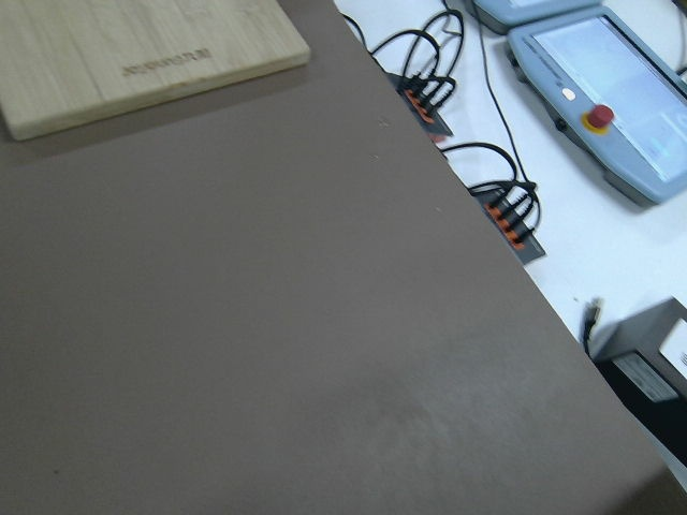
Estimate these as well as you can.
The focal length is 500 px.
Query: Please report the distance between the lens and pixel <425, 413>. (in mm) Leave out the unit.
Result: 330
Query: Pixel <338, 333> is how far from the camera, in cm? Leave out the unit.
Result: 34.2
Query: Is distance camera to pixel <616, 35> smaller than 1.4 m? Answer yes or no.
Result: Yes
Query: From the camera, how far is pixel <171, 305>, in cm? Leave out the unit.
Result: 32.4
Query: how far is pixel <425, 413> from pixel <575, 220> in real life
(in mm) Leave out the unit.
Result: 353
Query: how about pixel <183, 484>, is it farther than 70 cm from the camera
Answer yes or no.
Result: No
